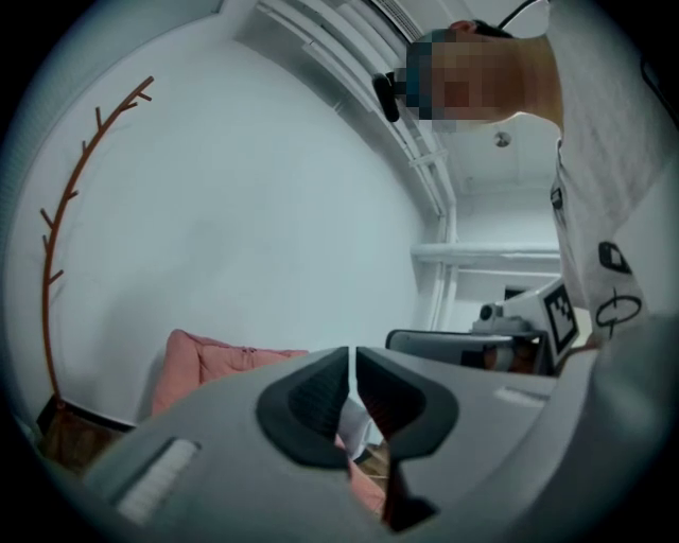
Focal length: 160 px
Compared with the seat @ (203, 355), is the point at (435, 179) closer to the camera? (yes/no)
no
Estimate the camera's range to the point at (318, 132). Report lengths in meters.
0.969 m
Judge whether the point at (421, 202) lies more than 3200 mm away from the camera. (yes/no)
no
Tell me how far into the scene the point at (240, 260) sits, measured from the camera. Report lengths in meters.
0.728 m
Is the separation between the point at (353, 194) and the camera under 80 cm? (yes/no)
no
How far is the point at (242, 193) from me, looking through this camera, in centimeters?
70.5 cm
